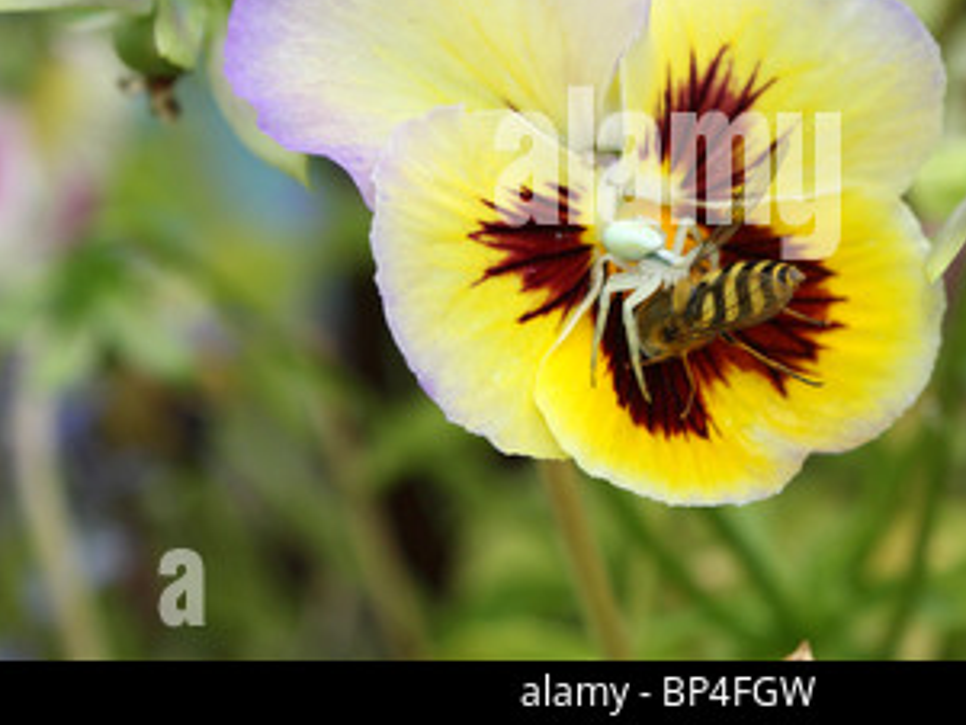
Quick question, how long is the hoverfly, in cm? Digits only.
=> 1.1
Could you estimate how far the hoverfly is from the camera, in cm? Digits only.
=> 15.4
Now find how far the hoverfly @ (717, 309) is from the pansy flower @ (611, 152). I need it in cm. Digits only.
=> 1.6
